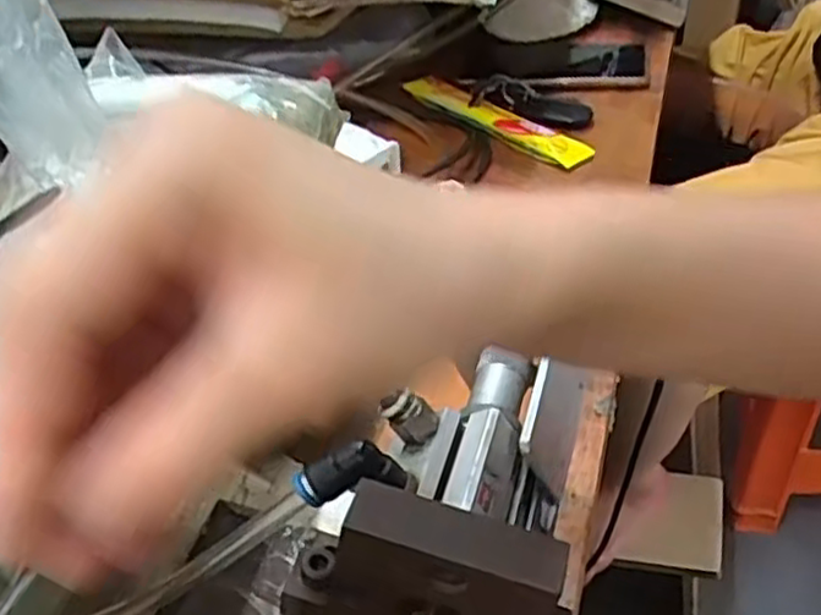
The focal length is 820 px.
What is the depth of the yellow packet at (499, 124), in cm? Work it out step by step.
Endpoints: (403, 83), (586, 163)
Real span: about 16.4 cm
Span in the image = sqrt((586 - 403)^2 + (163 - 83)^2) = 200 px
Depth = focal length * real span / span in the image = 820 * 16.4 / 200 = 67.2 cm
